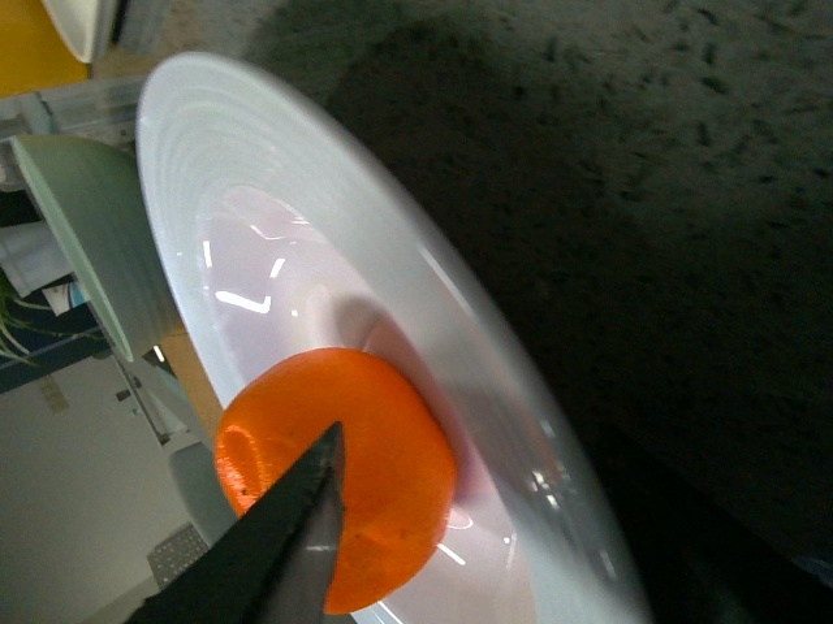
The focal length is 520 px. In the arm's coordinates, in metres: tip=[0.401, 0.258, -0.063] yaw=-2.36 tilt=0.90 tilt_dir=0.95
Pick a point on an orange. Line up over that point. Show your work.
Orange: pixel (400, 468)
Spot straight below the gripper: (541, 380)
Error right in the image ~ -0.016 m
Error up in the image ~ -0.026 m
Image right, in the arm's axes = (cos(yaw), sin(yaw)) = (cos(-2.36), sin(-2.36)) = (-0.710, -0.704)
Image up, in the arm's axes = (-sin(yaw), cos(yaw)) = (0.704, -0.710)
Move = error right * image right + error up * image up = -0.016 * (-0.710, -0.704) + (-0.026) * (0.704, -0.710) = (-0.007, 0.030) m
Goal = tip + move = (0.401, 0.258) + (-0.007, 0.030) = (0.394, 0.288) m
Length of the move = sqrt((-0.007)**2 + 0.030**2) = 0.031 m
Lined up to begin with (within 0.02 m)? 0.031 >= 0.02, so no
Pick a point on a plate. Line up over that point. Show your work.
Plate: pixel (82, 181)
Spot straight below the gripper: (541, 380)
Error right in the image ~ -0.238 m
Error up in the image ~ -0.023 m (as if seen from straight overhead; perspective puts the point's pixel above the landing spot)
Image right, in the arm's axes = (cos(yaw), sin(yaw)) = (cos(-2.36), sin(-2.36)) = (-0.710, -0.704)
Image up, in the arm's axes = (-sin(yaw), cos(yaw)) = (0.704, -0.710)
Move = error right * image right + error up * image up = -0.238 * (-0.710, -0.704) + (-0.023) * (0.704, -0.710) = (0.153, 0.184) m
Goal = tip + move = (0.401, 0.258) + (0.153, 0.184) = (0.554, 0.442) m
Length of the move = sqrt(0.153**2 + 0.184**2) = 0.239 m
Lined up to begin with (within 0.02 m)? 0.239 >= 0.02, so no
